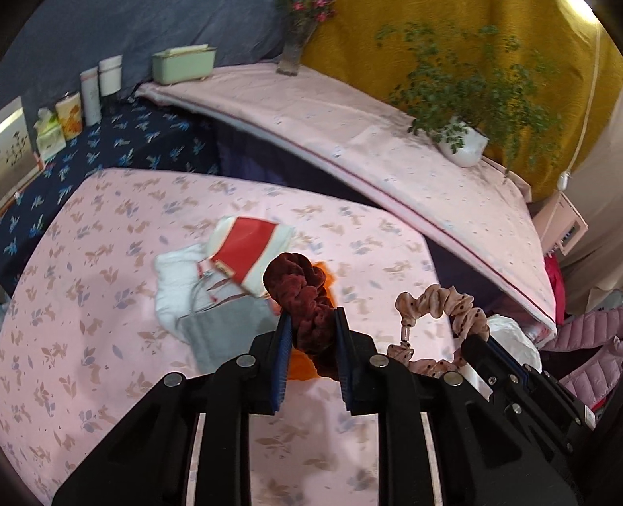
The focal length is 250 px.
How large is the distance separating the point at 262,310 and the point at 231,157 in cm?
63.3

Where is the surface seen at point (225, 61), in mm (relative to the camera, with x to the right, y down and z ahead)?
(-367, -810, 754)

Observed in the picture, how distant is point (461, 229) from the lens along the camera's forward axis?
16.09 inches

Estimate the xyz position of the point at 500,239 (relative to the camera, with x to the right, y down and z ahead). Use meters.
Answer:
(0.451, -0.032, 0.455)

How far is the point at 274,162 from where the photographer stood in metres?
0.662

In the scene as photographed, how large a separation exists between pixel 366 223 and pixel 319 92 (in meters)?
0.620

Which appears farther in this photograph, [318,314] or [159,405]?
[318,314]

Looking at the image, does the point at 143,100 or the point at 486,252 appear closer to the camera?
the point at 486,252

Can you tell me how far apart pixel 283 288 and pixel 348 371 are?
5.6cm

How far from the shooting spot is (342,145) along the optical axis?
1.480 ft

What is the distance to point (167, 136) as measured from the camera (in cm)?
49.4

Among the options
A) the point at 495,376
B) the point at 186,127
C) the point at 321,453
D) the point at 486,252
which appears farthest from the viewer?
the point at 186,127

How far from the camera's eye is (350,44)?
0.756m

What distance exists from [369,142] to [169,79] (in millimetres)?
632

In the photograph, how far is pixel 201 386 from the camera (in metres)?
0.069

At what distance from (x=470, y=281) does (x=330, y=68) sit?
1056mm

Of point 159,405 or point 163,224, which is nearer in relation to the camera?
point 159,405

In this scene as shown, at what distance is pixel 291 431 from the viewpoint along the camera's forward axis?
190 mm

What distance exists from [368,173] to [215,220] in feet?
0.917

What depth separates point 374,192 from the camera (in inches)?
16.90

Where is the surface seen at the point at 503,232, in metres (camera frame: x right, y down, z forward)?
(0.489, -0.050, 0.483)

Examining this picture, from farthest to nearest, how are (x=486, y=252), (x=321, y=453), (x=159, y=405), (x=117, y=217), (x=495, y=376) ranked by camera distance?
1. (x=486, y=252)
2. (x=117, y=217)
3. (x=321, y=453)
4. (x=495, y=376)
5. (x=159, y=405)

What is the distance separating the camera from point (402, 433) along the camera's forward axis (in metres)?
0.047
